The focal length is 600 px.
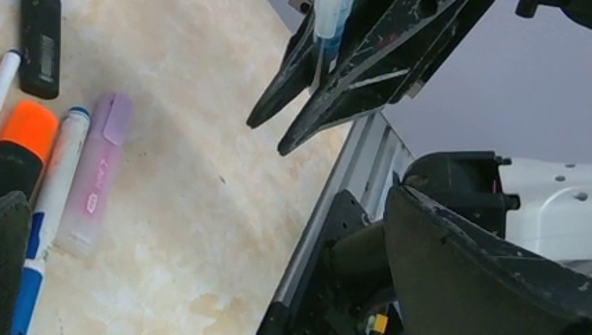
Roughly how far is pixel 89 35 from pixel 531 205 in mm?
321

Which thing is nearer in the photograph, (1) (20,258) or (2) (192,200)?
(1) (20,258)

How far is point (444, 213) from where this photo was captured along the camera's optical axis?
0.427 ft

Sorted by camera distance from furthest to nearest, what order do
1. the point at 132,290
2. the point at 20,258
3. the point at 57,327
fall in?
1. the point at 132,290
2. the point at 57,327
3. the point at 20,258

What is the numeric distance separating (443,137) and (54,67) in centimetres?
54.4

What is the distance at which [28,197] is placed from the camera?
0.955ft

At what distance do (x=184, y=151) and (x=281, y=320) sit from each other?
139 mm

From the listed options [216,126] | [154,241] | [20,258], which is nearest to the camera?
[20,258]

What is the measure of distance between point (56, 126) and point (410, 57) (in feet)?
0.648

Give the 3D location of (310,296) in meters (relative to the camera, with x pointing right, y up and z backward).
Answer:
(0.009, -0.096, -0.462)

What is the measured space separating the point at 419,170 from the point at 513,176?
0.207 ft

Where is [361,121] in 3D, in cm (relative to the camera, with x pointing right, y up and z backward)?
(7.5, 5.6, -72.4)

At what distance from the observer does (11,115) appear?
0.310 metres

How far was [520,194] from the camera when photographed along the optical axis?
424 millimetres

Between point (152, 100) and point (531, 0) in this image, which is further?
point (152, 100)

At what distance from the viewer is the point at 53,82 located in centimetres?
34.0

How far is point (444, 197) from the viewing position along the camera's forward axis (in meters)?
0.430

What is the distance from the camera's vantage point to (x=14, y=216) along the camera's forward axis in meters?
0.126

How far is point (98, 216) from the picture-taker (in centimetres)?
32.5

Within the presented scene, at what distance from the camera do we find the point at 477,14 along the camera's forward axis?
27.6 cm

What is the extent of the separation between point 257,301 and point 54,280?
16.5 centimetres

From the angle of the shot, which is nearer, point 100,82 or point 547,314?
point 547,314

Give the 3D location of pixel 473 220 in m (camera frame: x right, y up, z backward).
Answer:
(0.115, -0.034, -0.419)
